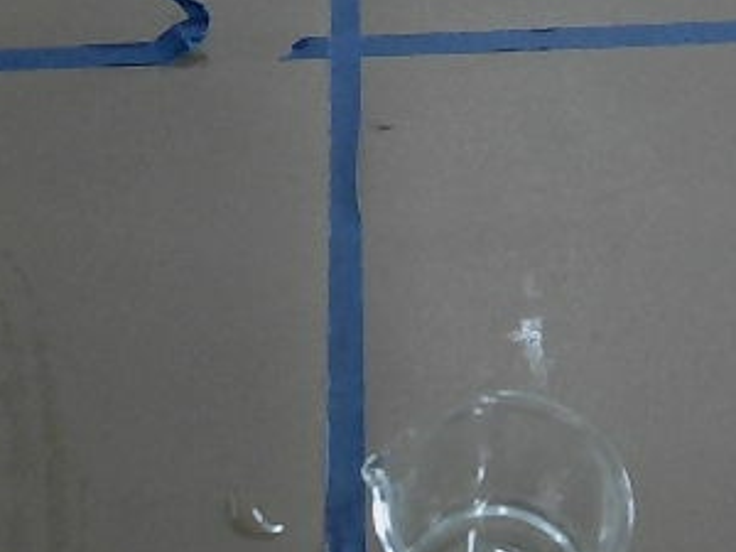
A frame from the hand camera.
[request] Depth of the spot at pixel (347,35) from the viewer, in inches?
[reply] 15.2
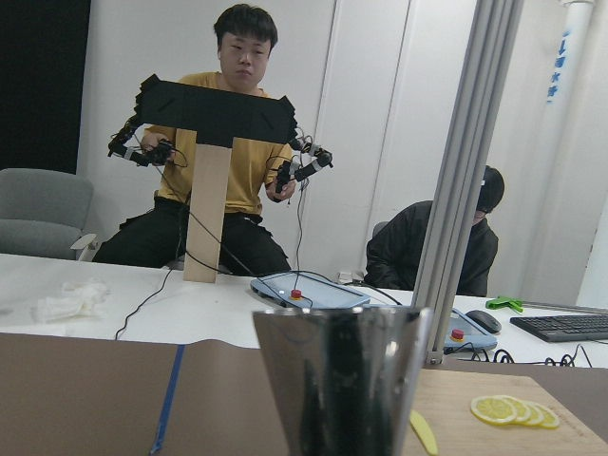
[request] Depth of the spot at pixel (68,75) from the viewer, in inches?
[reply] 85.5
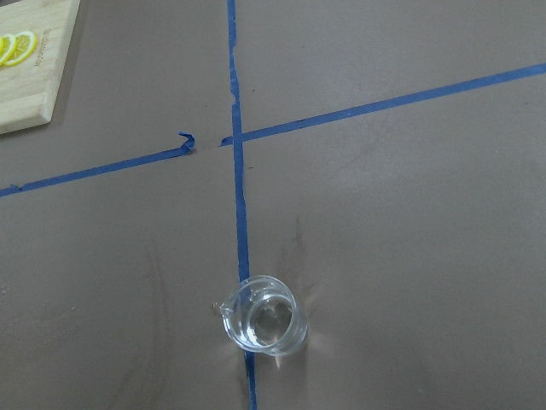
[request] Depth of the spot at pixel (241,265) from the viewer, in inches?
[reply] 13.6
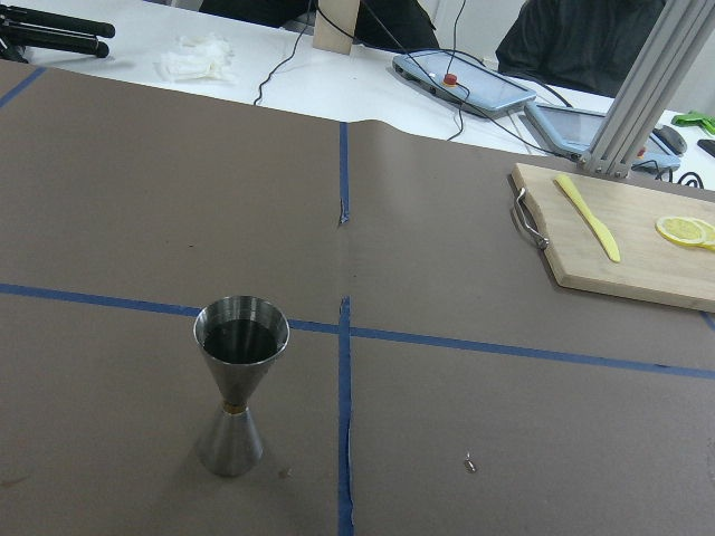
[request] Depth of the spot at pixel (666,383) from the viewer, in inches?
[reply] 18.5
